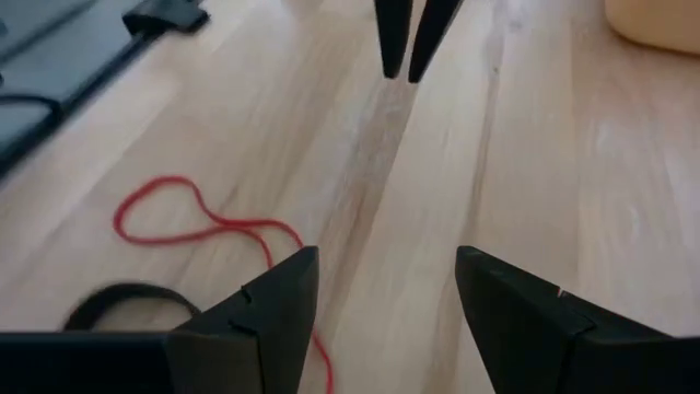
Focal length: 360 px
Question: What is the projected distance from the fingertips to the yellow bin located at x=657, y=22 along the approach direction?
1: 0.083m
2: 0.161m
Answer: 2

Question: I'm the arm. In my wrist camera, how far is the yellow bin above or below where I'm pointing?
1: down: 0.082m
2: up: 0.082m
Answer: 2

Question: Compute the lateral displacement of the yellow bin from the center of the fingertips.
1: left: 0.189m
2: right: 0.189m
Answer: 2

